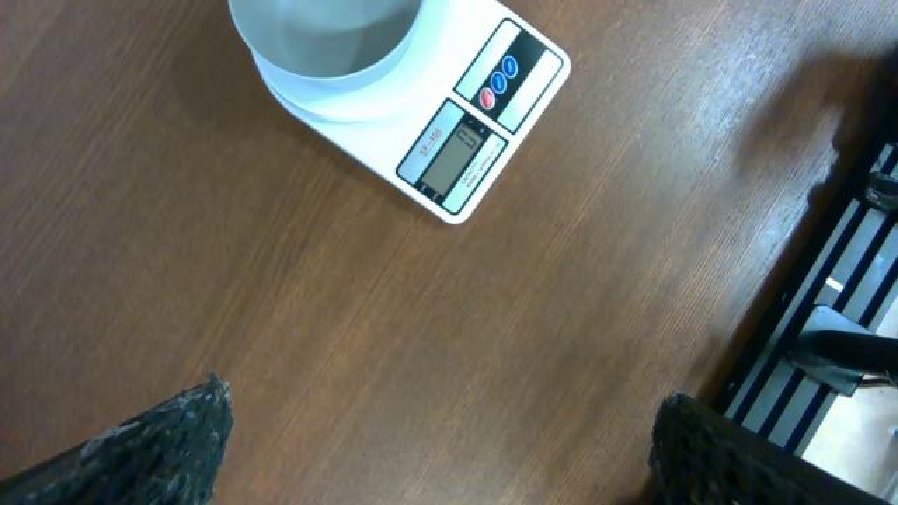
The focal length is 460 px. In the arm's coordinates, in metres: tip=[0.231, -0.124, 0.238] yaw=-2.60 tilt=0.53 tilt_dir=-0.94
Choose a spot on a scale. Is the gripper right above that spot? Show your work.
Scale: pixel (431, 125)
Going straight down, the gripper lands at: (466, 320)
Error right in the image ≈ -0.025 m
Error up in the image ≈ 0.142 m
Image right, in the arm's axes = (cos(yaw), sin(yaw)) = (cos(-2.60), sin(-2.60)) = (-0.857, -0.516)
Image up, in the arm's axes = (-sin(yaw), cos(yaw)) = (0.516, -0.857)
Move = error right · image right + error up · image up = -0.025 · (-0.857, -0.516) + 0.142 · (0.516, -0.857) = (0.095, -0.109) m
Goal = tip + move = (0.231, -0.124) + (0.095, -0.109) = (0.326, -0.233) m
Length of the move = √(0.095² + (-0.109)²) = 0.145 m
Lined up (within 0.02 m)? 0.145 ≥ 0.02, so no
